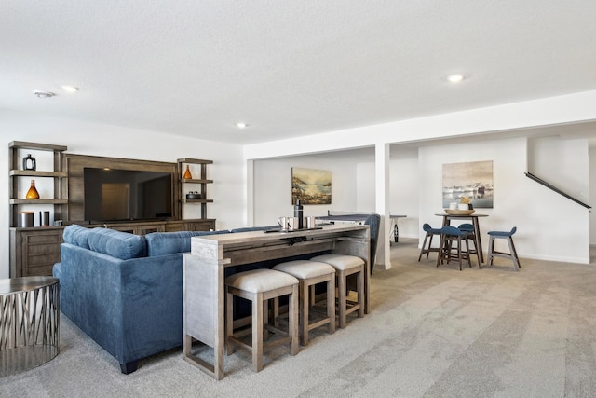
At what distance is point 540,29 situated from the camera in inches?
99.1

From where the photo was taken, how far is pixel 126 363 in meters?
2.23

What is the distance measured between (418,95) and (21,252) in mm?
5348

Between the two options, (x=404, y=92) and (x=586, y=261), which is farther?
(x=586, y=261)

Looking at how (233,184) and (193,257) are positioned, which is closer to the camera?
(193,257)

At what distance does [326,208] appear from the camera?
1016 cm

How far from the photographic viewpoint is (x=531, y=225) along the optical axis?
6.57m

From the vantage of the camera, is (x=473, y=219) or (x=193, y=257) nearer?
(x=193, y=257)

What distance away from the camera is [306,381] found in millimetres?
2137

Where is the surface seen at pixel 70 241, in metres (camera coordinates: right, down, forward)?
(-2.11, 0.40, 3.21)

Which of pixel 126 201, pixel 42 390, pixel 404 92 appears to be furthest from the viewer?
pixel 126 201

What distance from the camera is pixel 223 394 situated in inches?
78.7

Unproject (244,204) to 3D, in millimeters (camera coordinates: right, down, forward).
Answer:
(-1206, 126, 7809)

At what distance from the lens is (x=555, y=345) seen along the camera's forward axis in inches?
104

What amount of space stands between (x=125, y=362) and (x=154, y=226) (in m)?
3.90

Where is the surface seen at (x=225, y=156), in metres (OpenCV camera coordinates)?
(-1.55, -0.92, 7.46)

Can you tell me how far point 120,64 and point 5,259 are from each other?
3.55 metres

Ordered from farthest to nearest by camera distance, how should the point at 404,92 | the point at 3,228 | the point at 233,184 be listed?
the point at 233,184 → the point at 3,228 → the point at 404,92

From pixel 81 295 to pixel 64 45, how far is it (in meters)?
2.02

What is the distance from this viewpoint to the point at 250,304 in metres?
2.94

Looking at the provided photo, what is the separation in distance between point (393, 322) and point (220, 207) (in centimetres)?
500

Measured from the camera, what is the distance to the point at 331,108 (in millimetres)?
4695

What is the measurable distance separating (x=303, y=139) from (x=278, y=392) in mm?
5287
